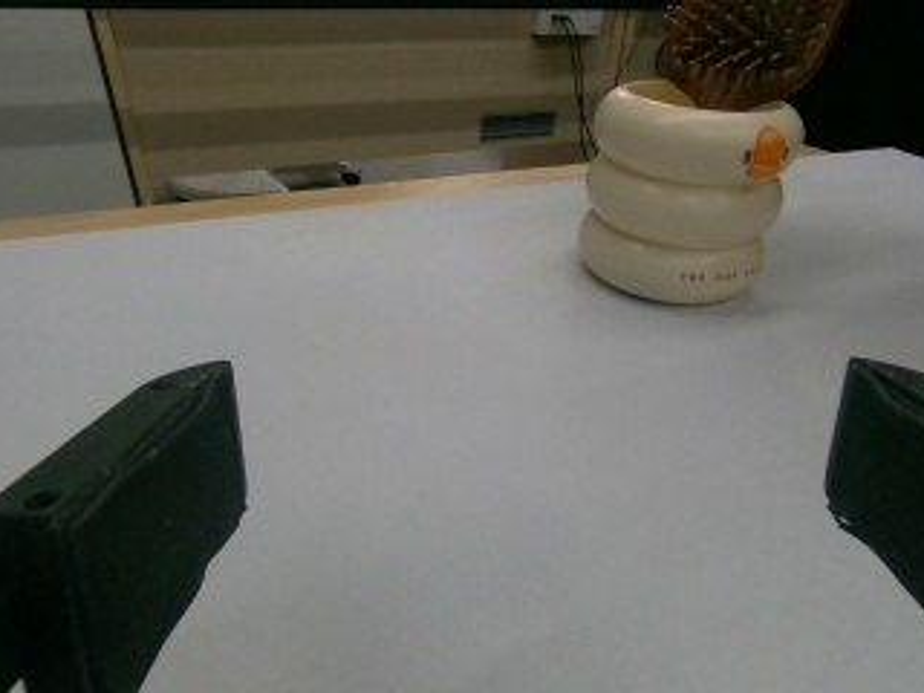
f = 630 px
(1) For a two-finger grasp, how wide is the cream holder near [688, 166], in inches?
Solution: 3.8
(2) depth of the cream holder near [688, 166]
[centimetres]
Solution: 28.8
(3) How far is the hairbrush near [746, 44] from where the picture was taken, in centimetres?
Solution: 30.3
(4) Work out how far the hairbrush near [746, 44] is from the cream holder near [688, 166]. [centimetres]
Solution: 7.4
